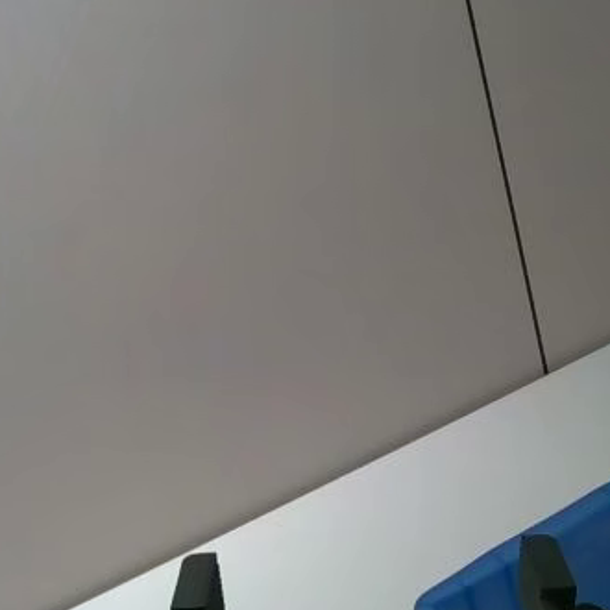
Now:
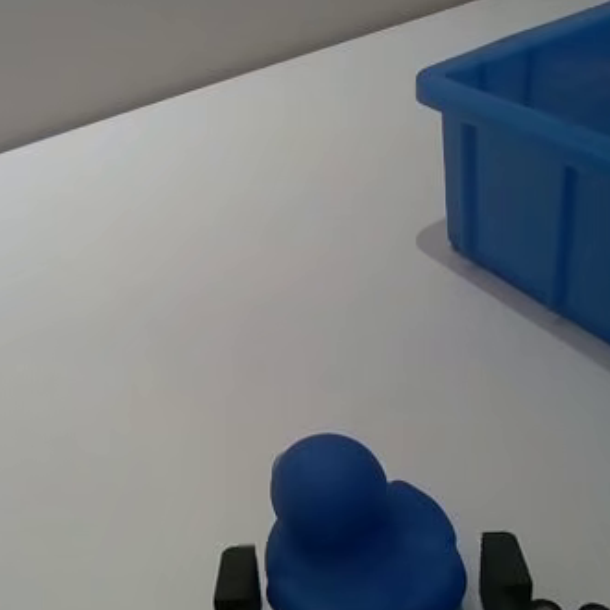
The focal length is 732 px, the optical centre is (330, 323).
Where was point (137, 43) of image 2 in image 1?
[240, 473]
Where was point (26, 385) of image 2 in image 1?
out of view
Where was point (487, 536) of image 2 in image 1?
out of view
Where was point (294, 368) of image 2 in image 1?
out of view
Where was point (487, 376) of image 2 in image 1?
out of view
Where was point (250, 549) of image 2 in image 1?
out of view
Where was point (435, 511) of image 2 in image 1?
out of view
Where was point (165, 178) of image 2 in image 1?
out of view
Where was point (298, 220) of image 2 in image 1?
out of view
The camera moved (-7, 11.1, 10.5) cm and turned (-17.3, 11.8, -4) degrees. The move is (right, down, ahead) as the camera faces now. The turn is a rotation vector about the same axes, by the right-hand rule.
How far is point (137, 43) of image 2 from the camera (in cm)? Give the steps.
In image 1: (240, 473)
Lens distortion: small
Corrected for the turn = (240, 473) rotated by (17.3, -11.8, 4) degrees = (79, 239)
Shift in y = 239 - 43 = 196 px
Pixels from centre = 239 - 323 = -84 px
Depth = (focal length · move down - pixels from centre · move ahead) / shift = (732 · 11.1 - (-84) · 10.5) / 196 = (8125.2 - (-882)) / 196 = 9007.2 / 196 = 46.0 cm
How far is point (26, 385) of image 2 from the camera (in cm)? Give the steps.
In image 1: out of view, so can't triangulate
Estimated depth ≈ 25.4 cm
